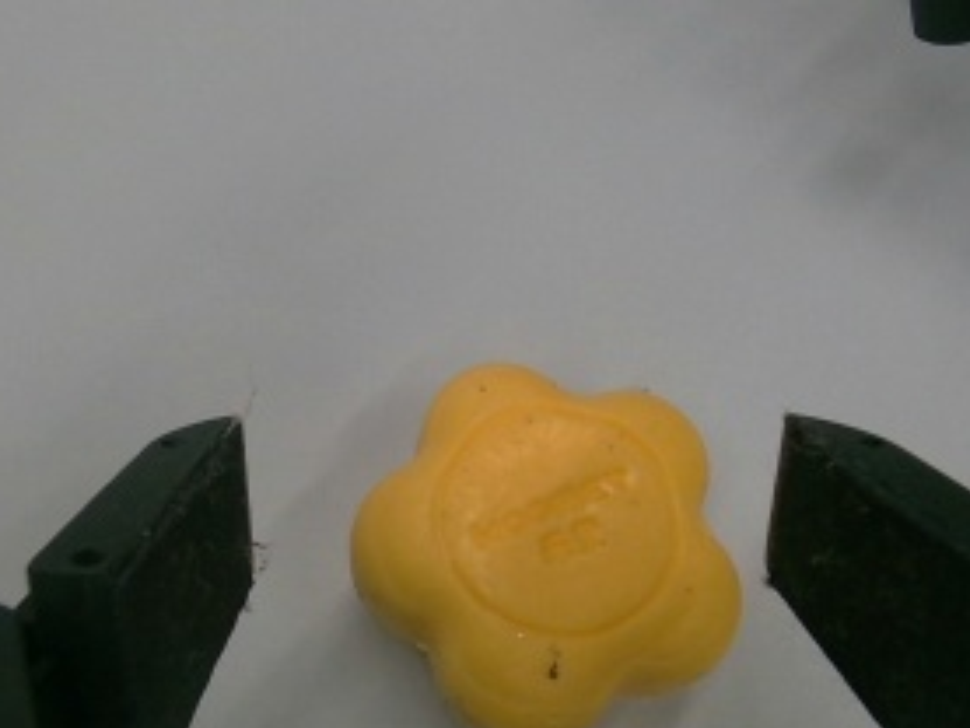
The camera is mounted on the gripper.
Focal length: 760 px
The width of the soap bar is 0.06 m.
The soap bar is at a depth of 0.12 m.
